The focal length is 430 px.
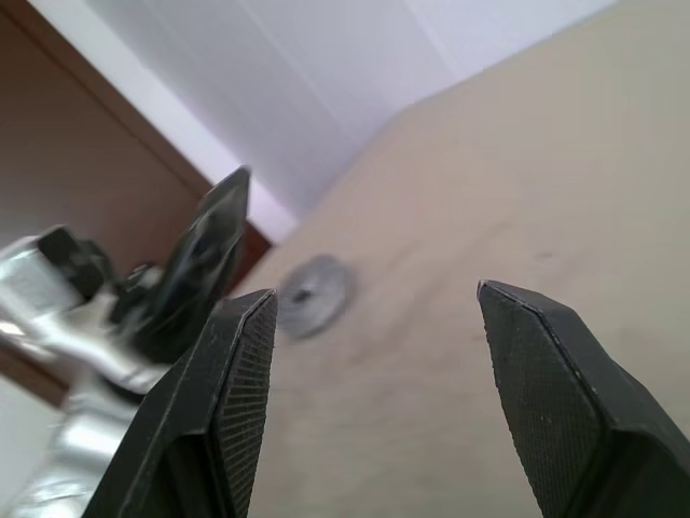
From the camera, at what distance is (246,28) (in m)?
0.844

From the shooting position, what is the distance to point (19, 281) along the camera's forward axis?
0.629ft

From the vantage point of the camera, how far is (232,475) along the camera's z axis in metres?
0.065

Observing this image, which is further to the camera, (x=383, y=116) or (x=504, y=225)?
(x=383, y=116)

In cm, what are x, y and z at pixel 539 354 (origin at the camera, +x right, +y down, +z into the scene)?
(3.5, 1.6, 7.3)

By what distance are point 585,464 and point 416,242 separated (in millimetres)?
322

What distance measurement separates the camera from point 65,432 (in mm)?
221

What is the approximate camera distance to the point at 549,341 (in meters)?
0.071

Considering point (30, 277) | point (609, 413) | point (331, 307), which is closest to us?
point (609, 413)

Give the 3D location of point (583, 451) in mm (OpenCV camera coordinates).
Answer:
(36, 28, 62)

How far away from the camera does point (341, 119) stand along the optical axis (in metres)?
0.902

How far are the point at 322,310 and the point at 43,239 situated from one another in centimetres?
24.8

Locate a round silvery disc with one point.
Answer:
[315, 295]

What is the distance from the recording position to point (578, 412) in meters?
0.063

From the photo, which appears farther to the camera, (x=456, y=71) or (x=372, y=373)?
(x=456, y=71)

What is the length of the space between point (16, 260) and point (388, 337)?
0.221m

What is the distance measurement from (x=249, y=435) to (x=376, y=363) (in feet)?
0.741

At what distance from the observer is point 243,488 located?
70 mm
